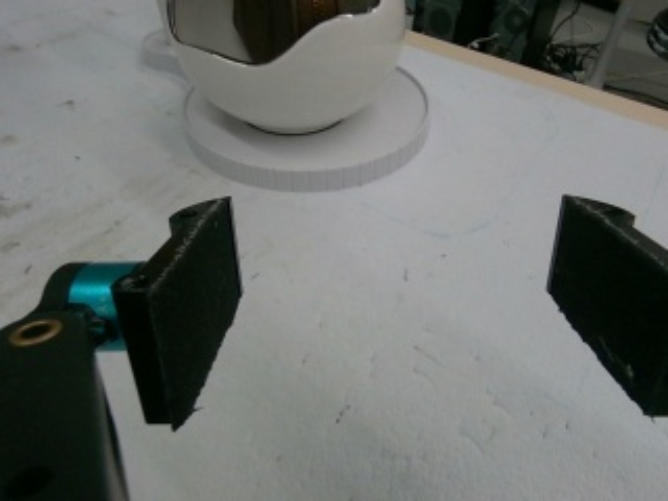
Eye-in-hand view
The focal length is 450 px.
Query: Depth of pixel <80, 193> from the viewer?
Result: Approx. 0.264 m.
Query: Is distance camera to pixel <42, 86> smaller than 0.1 m?
Result: No.
Query: hey which is further back, pixel <389, 447> or pixel <598, 341>
Result: Pixel <389, 447>.
Query: Please report the distance between the lens and pixel <297, 341>.
Result: Approx. 0.194 m.
Query: Which is the more distant of pixel <309, 391> and pixel <652, 337>?
Result: Pixel <309, 391>.
Query: Can you measure pixel <652, 337> to pixel <309, 391>?
Result: Approx. 0.130 m.
